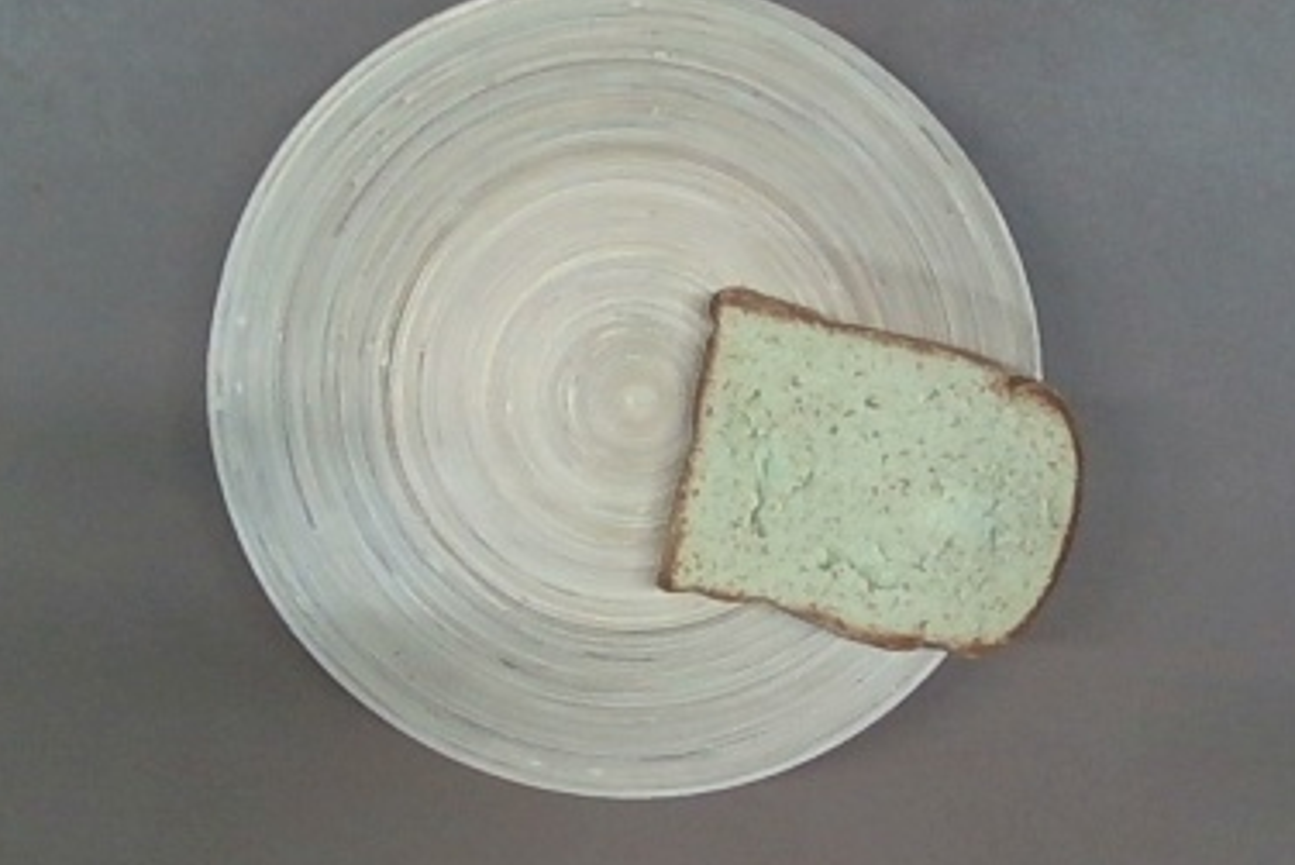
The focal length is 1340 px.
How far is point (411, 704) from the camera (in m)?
0.512
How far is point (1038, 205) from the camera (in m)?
0.509
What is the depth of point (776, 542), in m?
0.496
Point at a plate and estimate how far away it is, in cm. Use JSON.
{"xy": [487, 242], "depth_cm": 50.1}
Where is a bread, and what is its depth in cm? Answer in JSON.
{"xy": [879, 484], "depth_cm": 48.2}
